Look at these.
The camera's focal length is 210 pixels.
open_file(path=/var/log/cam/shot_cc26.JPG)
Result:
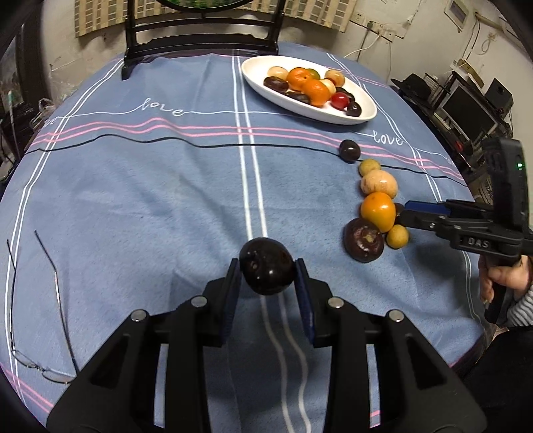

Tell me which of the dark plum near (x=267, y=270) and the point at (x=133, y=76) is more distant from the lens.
the point at (x=133, y=76)
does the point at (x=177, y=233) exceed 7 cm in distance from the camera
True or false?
true
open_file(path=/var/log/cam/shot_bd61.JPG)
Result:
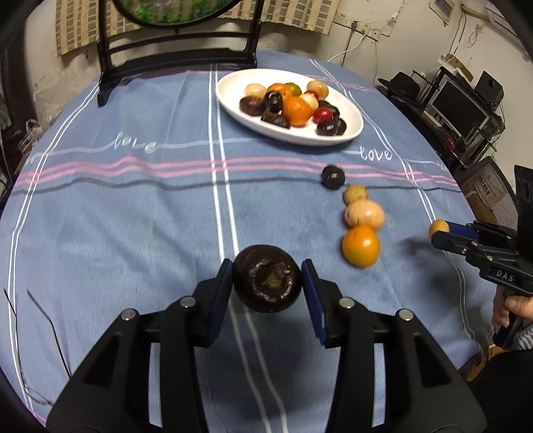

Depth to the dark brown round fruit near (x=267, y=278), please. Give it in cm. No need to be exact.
11 cm
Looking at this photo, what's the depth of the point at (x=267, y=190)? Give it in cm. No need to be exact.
22 cm
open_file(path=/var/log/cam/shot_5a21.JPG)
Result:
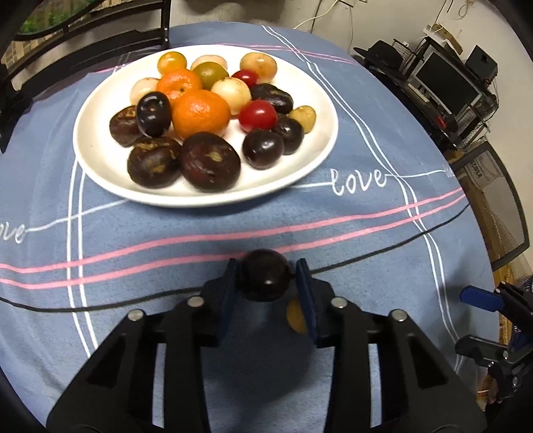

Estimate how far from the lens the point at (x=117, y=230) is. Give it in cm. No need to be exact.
12 cm
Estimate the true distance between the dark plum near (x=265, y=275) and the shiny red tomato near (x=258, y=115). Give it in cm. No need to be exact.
12 cm
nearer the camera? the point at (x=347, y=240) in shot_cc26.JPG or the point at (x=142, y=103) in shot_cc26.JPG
the point at (x=347, y=240) in shot_cc26.JPG
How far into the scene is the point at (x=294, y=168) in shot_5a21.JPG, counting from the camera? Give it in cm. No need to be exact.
14 cm
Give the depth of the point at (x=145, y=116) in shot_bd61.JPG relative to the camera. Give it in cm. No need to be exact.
26 cm
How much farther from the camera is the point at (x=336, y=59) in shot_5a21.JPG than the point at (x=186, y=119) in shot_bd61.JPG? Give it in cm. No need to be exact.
5 cm
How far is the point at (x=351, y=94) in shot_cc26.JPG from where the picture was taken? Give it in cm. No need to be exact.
32 cm
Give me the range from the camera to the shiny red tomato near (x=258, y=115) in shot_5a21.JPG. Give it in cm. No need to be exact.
15 cm
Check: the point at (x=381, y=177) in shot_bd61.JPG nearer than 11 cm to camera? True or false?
false
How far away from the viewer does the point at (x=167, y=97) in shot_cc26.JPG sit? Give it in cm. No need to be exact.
25 cm
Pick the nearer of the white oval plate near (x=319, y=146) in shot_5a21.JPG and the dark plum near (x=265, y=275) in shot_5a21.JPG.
the dark plum
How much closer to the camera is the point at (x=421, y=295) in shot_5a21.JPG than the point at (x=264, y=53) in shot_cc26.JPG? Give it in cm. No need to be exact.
26 cm
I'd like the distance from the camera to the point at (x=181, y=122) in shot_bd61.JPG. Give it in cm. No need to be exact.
26 cm
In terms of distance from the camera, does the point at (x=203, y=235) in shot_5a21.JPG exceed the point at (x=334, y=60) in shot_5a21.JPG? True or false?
false
